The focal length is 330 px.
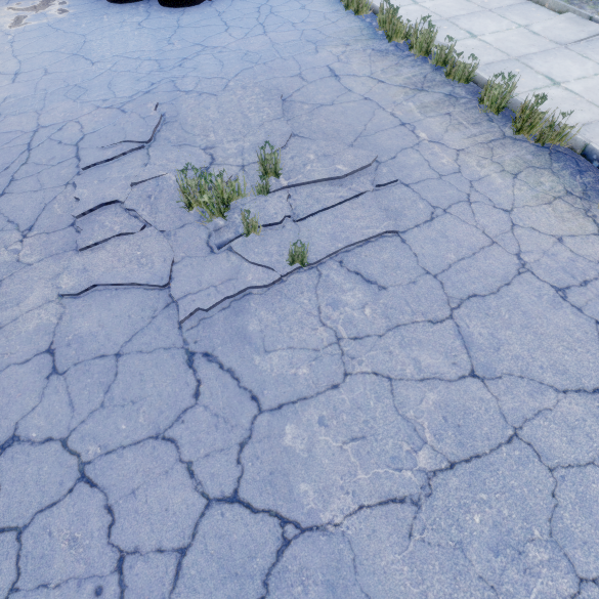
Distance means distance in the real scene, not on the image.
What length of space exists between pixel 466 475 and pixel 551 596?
0.68m

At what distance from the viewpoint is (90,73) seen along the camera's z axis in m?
5.87

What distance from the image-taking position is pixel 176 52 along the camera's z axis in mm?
6234

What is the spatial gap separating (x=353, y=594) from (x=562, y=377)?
216 centimetres

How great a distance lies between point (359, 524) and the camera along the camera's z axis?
81.4 inches

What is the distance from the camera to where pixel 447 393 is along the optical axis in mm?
2524

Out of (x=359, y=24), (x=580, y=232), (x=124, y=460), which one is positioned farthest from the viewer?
(x=359, y=24)

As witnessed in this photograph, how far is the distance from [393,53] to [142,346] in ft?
20.9

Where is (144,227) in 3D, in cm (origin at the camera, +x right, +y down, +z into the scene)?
(-173, -79, 361)

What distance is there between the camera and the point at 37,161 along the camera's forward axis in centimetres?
439

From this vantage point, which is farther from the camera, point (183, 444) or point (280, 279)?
point (280, 279)

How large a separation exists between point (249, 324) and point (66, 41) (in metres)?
8.08

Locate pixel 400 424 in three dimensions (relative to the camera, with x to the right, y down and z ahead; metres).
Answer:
(0.74, 0.92, 2.40)

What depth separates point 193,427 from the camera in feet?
7.92

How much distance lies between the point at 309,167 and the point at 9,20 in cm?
919

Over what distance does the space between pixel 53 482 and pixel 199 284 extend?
6.01 ft

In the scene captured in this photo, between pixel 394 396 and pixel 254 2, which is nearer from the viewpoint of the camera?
pixel 394 396

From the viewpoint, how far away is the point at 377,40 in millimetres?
6215

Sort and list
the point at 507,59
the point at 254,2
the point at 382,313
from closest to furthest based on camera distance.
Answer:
the point at 382,313
the point at 507,59
the point at 254,2

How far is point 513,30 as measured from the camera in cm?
625

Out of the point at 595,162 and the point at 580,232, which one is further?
the point at 595,162

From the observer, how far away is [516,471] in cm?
222

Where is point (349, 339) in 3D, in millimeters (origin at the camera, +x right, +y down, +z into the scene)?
(421, 343, 2796)
